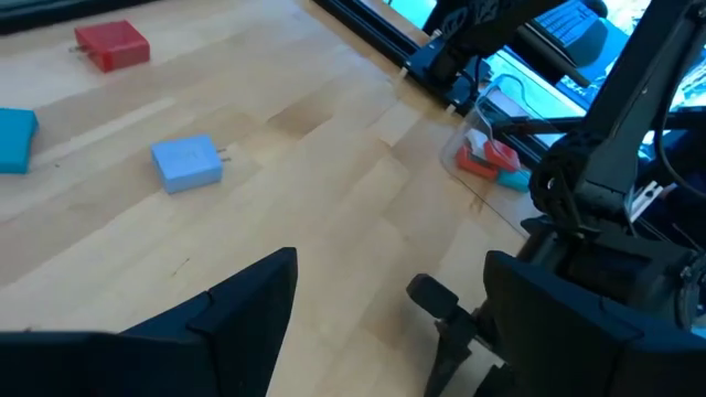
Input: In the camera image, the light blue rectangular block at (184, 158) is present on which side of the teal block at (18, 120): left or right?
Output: Right
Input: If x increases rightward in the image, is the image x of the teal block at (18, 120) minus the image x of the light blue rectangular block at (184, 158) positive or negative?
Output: Negative
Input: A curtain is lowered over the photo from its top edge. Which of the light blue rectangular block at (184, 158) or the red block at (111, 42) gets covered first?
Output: The red block
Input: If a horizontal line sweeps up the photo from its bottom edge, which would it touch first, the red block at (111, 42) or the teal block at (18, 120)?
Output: The teal block
